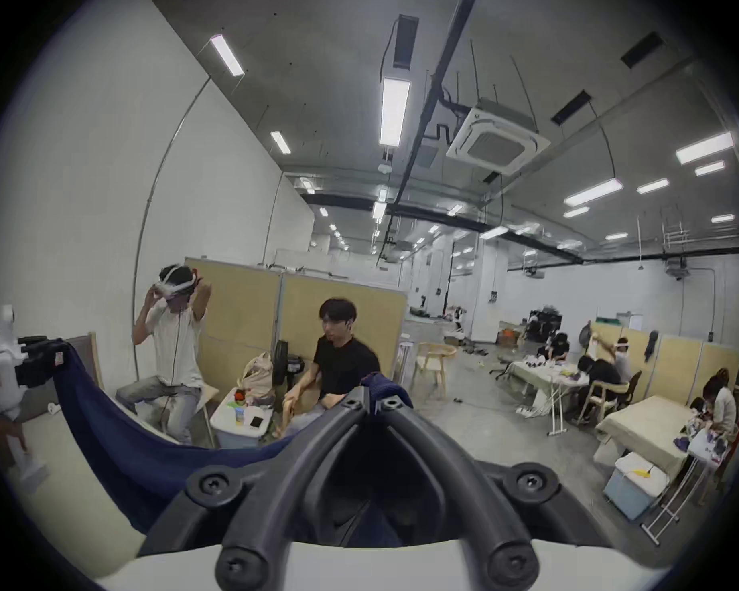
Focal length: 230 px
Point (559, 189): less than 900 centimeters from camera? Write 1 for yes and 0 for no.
1

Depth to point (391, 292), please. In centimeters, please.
It's roughly 170.2 centimeters from the lens.

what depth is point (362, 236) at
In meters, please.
Close to 6.698 meters.

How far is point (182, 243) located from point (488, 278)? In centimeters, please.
Just about 760.6 centimeters.

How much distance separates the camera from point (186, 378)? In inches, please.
Its depth is about 42.1 inches.

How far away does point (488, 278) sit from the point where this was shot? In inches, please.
About 266.5 inches from the camera.

